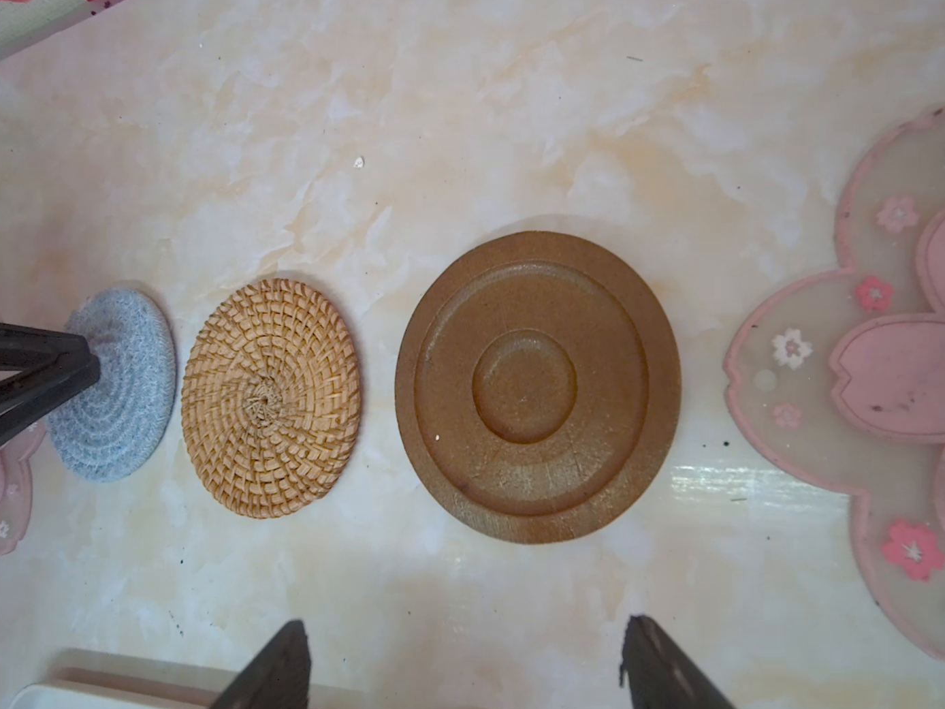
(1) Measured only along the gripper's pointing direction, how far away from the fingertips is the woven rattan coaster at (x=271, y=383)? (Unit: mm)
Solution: 136 millimetres
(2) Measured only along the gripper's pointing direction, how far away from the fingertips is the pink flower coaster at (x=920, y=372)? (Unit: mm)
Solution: 66 millimetres
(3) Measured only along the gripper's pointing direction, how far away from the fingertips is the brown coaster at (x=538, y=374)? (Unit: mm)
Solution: 95 millimetres
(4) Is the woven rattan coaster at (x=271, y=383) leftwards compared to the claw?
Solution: yep
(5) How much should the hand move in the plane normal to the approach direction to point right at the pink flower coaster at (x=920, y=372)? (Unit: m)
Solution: right 0.139 metres, up 0.030 metres
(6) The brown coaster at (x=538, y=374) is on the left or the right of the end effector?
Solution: right
